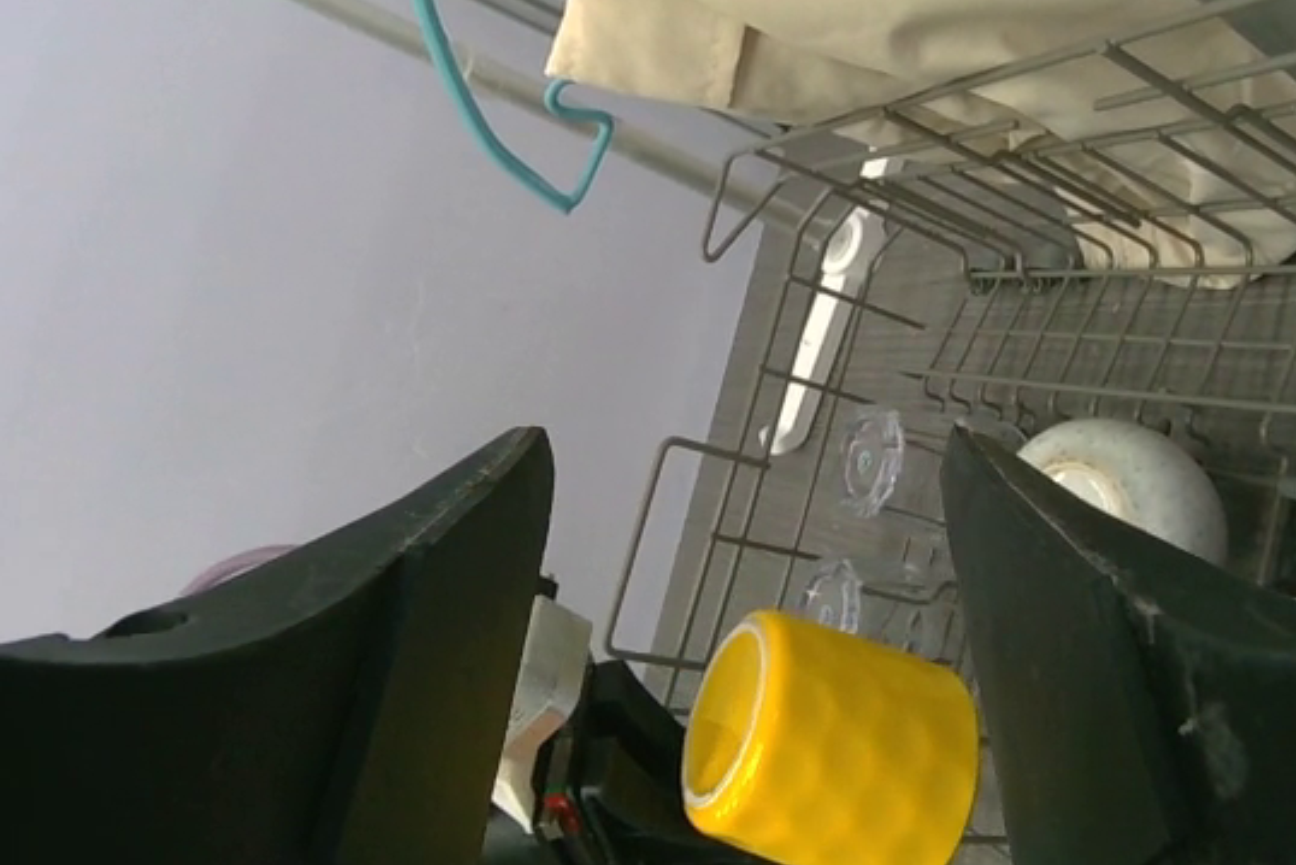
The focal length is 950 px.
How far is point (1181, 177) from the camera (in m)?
0.417
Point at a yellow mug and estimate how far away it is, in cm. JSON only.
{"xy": [832, 745], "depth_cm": 32.2}
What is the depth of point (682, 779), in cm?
35.7
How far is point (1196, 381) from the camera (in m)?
0.508
